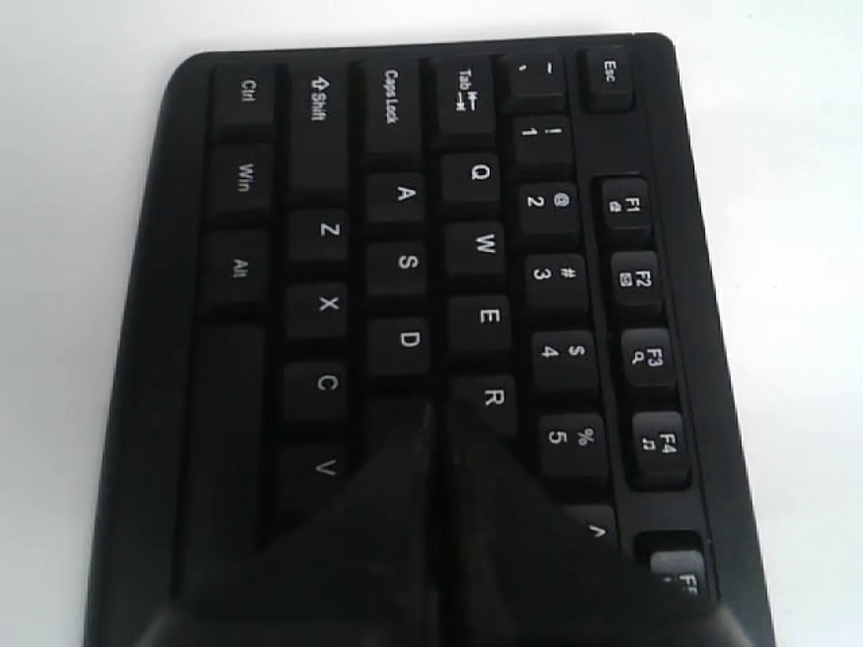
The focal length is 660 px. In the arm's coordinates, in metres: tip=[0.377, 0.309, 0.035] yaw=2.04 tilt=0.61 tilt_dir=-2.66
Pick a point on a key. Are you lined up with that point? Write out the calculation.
Key: pixel (318, 84)
Where the gripper would land if it went straight down: (435, 479)
Offset right in the picture ≈ -0.032 m
Offset up in the picture ≈ 0.099 m
Picture right, in the arm's axes = (cos(yaw), sin(yaw)) = (cos(2.04), sin(2.04)) = (-0.452, 0.892)
Picture up, in the arm's axes = (-sin(yaw), cos(yaw)) = (-0.892, -0.452)
Move = offset right × picture right + offset up × picture up = -0.032 × (-0.452, 0.892) + 0.099 × (-0.892, -0.452) = (-0.074, -0.073) m
New position = tip + move = (0.377, 0.309) + (-0.074, -0.073) = (0.303, 0.236) m
Distance to move = √((-0.074)² + (-0.073)²) = 0.104 m
Lined up (within 0.02 m)? 0.104 ≥ 0.02, so no
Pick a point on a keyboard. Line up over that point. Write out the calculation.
Keyboard: pixel (384, 232)
Where the gripper would land if it went straight down: (435, 479)
Offset right in the picture ≈ -0.013 m
Offset up in the picture ≈ 0.058 m
Picture right, in the arm's axes = (cos(yaw), sin(yaw)) = (cos(2.04), sin(2.04)) = (-0.452, 0.892)
Picture up, in the arm's axes = (-sin(yaw), cos(yaw)) = (-0.892, -0.452)
Move = offset right × picture right + offset up × picture up = -0.013 × (-0.452, 0.892) + 0.058 × (-0.892, -0.452) = (-0.046, -0.038) m
New position = tip + move = (0.377, 0.309) + (-0.046, -0.038) = (0.331, 0.271) m
Distance to move = √((-0.046)² + (-0.038)²) = 0.060 m
Lined up before the move (within 0.02 m)? 0.060 ≥ 0.02, so no
